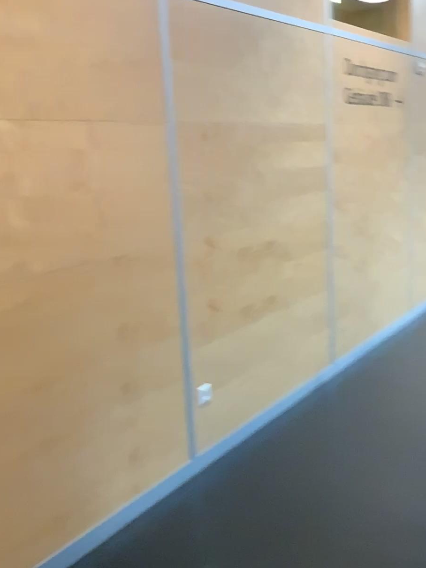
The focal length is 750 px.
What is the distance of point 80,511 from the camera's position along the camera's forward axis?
278 cm

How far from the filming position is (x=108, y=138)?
285cm

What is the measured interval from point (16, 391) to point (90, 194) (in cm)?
76

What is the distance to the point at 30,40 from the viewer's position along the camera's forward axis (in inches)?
98.2

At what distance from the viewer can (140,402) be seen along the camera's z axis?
3.10 meters

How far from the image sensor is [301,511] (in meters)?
2.94

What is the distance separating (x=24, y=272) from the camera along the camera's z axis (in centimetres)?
250

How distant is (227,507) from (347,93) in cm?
307

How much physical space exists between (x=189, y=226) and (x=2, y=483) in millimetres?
1411

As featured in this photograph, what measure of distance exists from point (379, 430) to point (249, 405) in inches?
27.0

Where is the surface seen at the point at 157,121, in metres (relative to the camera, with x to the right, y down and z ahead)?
(-0.23, -0.67, 3.12)

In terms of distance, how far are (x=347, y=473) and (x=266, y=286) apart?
1185 millimetres

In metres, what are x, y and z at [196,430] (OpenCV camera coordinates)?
(-0.08, 0.69, 3.49)

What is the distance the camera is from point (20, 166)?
2464 mm

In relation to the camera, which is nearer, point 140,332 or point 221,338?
point 140,332

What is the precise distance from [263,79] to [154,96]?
103cm

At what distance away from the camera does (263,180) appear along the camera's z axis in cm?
397

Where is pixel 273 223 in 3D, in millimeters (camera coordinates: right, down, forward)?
(332, -331, 4096)

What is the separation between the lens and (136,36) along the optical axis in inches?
117
